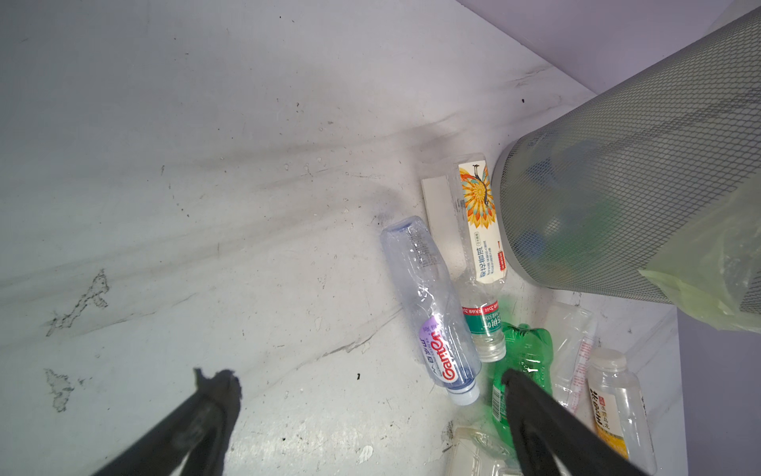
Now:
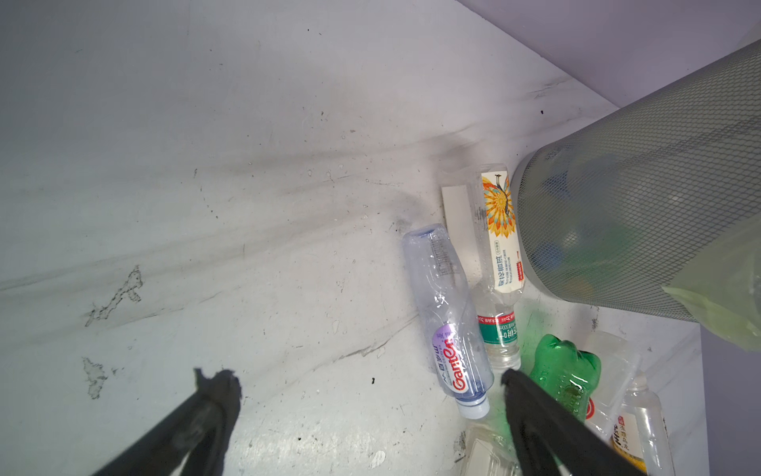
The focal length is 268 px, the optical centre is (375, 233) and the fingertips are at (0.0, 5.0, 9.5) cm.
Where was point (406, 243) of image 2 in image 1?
[385, 238]
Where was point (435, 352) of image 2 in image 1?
[422, 345]
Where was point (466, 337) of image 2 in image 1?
[452, 327]
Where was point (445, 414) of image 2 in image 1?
[432, 405]
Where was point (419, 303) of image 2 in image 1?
[402, 297]
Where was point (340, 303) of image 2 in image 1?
[322, 300]
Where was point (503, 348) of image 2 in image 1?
[489, 337]
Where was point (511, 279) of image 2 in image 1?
[492, 269]
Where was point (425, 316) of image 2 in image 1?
[410, 310]
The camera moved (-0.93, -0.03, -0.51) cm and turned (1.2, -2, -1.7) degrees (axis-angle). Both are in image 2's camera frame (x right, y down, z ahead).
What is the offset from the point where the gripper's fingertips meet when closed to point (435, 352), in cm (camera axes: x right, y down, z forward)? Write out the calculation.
Same point in image 1: (422, 345)
Lens distortion: small
Without the rotation = (422, 345) rotated by (-1.2, 2, 1.7) degrees = (429, 354)
Shift in x = 429 - 435 = -6 px, too small to triangulate
Depth ~ 25.8 cm
Right of the camera ~ 5.8 cm
Down from the camera ~ 10.8 cm
From the fingertips = (right, down, depth) - fingertips = (5.8, 10.8, 25.8) - (0.0, 5.0, 9.5) = (5.8, 5.8, 16.3) cm
Between the fingers? no
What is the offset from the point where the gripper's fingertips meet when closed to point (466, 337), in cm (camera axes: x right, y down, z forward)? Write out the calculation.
Same point in image 1: (452, 327)
Lens distortion: small
Without the rotation = (452, 327) rotated by (-1.2, 2, 1.7) degrees = (460, 337)
Shift in x = 460 - 466 = -6 px, too small to triangulate
Depth ~ 24.8 cm
Right of the camera ~ 8.5 cm
Down from the camera ~ 9.0 cm
From the fingertips = (right, down, depth) - fingertips = (8.5, 9.0, 24.8) - (0.0, 5.0, 9.5) = (8.5, 4.0, 15.3) cm
Between the fingers? no
